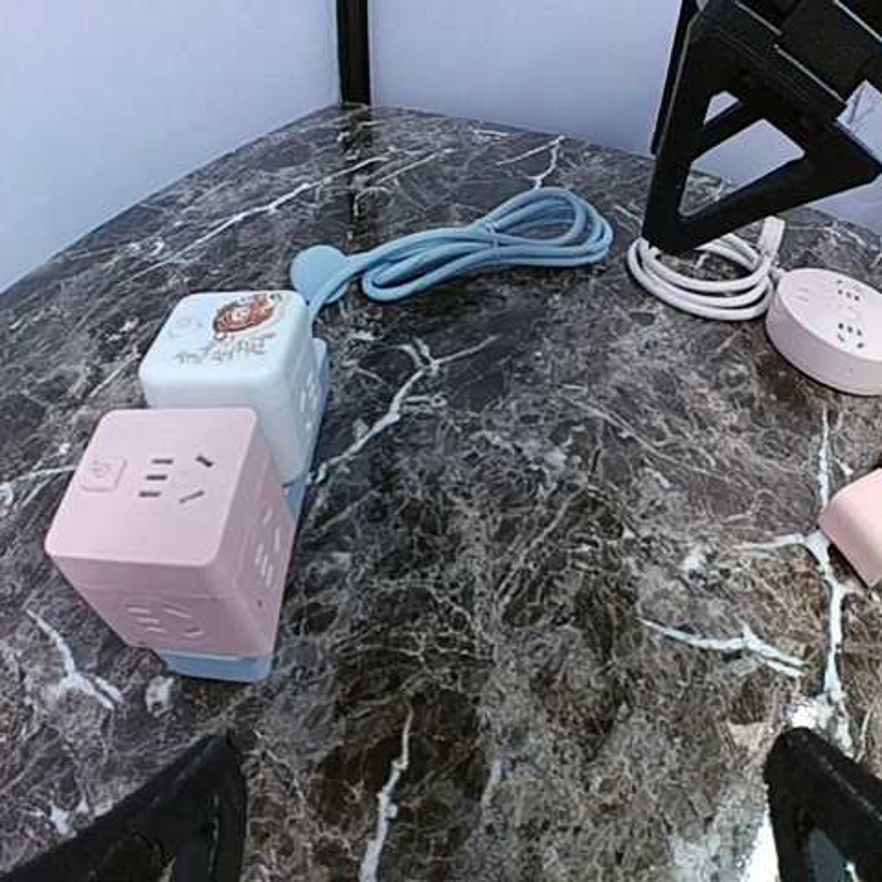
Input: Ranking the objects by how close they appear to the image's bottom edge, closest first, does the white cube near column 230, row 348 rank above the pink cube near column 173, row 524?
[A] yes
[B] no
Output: [B]
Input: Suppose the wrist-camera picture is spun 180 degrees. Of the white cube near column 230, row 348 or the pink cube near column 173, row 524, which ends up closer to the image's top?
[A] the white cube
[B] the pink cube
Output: [B]
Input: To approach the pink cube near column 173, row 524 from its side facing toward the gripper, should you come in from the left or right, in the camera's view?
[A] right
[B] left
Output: [A]
